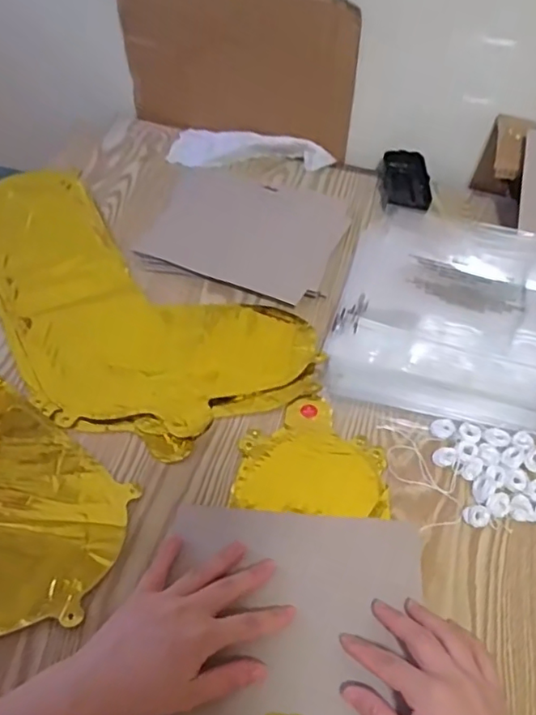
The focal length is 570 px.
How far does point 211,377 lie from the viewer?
0.533m

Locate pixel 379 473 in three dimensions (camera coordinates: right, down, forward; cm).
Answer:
(9.4, 9.9, 46.4)

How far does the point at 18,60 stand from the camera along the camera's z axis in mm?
1175

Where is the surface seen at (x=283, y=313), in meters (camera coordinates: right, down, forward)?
(0.018, -0.040, 0.605)

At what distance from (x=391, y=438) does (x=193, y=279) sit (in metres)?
0.279

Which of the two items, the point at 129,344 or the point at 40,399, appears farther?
the point at 129,344

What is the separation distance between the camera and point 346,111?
75.5cm

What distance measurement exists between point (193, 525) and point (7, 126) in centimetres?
99.7

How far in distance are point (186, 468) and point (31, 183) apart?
1.492 ft

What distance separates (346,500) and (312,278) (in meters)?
0.271

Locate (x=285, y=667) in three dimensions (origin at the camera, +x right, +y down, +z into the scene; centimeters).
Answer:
(1.2, 21.4, 36.2)

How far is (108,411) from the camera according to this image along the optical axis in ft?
1.665

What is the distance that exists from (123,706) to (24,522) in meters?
0.176

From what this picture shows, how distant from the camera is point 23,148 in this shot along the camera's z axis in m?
1.203

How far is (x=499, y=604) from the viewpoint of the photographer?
0.392m

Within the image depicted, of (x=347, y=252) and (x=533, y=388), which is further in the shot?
(x=347, y=252)

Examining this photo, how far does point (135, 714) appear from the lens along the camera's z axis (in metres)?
0.313

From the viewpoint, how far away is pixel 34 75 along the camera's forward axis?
1216 millimetres

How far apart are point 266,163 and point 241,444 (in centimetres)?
43.5

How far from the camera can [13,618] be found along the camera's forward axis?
37.8 centimetres

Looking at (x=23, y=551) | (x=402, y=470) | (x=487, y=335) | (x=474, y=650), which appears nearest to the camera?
(x=474, y=650)

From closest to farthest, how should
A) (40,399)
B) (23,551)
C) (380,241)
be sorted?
(23,551) → (40,399) → (380,241)

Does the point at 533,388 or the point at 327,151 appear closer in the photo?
the point at 533,388
